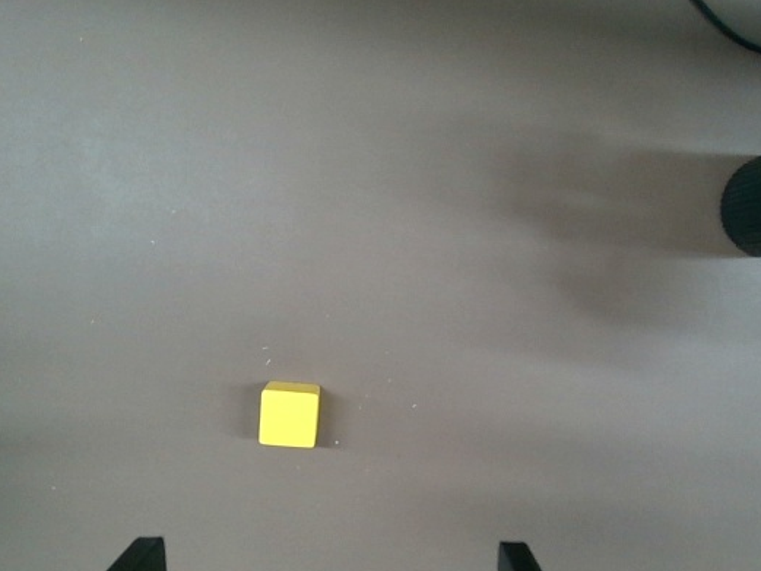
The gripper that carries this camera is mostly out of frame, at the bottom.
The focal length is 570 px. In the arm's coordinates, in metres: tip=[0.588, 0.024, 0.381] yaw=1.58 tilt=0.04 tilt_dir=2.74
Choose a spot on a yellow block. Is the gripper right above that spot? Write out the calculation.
Yellow block: pixel (288, 402)
Spot straight below the gripper: (353, 379)
Offset right in the picture ≈ -0.055 m
Offset up in the picture ≈ -0.010 m
Picture right, in the arm's axes = (cos(yaw), sin(yaw)) = (cos(1.58), sin(1.58)) = (-0.009, 1.000)
Picture up, in the arm's axes = (-sin(yaw), cos(yaw)) = (-1.000, -0.009)
Move = offset right × picture right + offset up × picture up = -0.055 × (-0.009, 1.000) + (-0.010) × (-1.000, -0.009) = (0.010, -0.055) m
New position = tip + move = (0.588, 0.024) + (0.010, -0.055) = (0.598, -0.031) m
Distance to move = √(0.010² + (-0.055)²) = 0.056 m
Lined up (within 0.02 m)? 0.056 ≥ 0.02, so no
